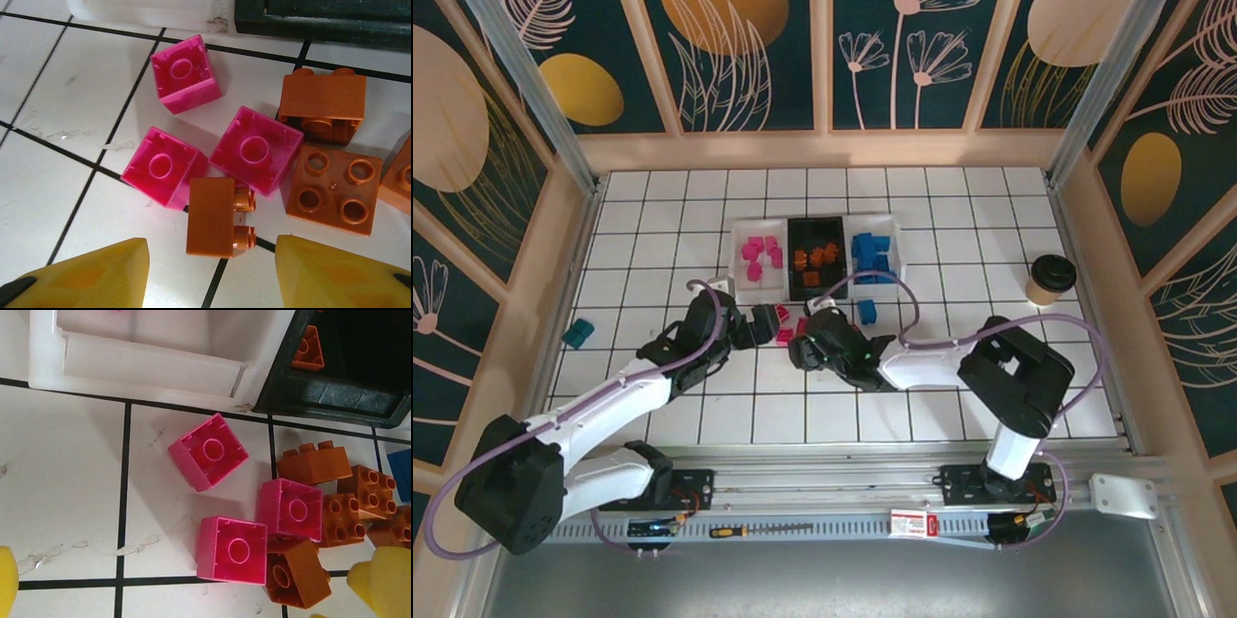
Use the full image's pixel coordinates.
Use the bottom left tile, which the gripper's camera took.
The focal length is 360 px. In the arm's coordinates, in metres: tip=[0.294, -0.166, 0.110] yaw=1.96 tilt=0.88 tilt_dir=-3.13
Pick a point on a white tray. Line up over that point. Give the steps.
White tray: at (144, 365)
Where the gripper would land: (108, 562)
Error right in the picture ≈ 0.002 m
Error up in the picture ≈ 0.091 m
Picture right, in the arm's axes = (cos(yaw), sin(yaw)) = (cos(1.96), sin(1.96)) = (-0.379, 0.925)
Picture up, in the arm's axes = (-sin(yaw), cos(yaw)) = (-0.925, -0.379)
Move = error right × picture right + error up × picture up = 0.002 × (-0.379, 0.925) + 0.091 × (-0.925, -0.379) = (-0.085, -0.033) m
New position = tip + move = (0.294, -0.166) + (-0.085, -0.033) = (0.209, -0.199) m
Distance to move = √((-0.085)² + (-0.033)²) = 0.091 m
Lined up already (within 0.02 m)? 0.091 ≥ 0.02, so no
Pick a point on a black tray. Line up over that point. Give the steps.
Black tray: at (341, 392)
Where the gripper would land: (108, 562)
Error right in the picture ≈ 0.129 m
Error up in the picture ≈ 0.101 m
Picture right, in the arm's axes = (cos(yaw), sin(yaw)) = (cos(1.96), sin(1.96)) = (-0.379, 0.925)
Picture up, in the arm's axes = (-sin(yaw), cos(yaw)) = (-0.925, -0.379)
Move = error right × picture right + error up × picture up = 0.129 × (-0.379, 0.925) + 0.101 × (-0.925, -0.379) = (-0.142, 0.081) m
New position = tip + move = (0.294, -0.166) + (-0.142, 0.081) = (0.152, -0.085) m
Distance to move = √((-0.142)² + 0.081²) = 0.163 m
Lined up already (within 0.02 m)? 0.163 ≥ 0.02, so no
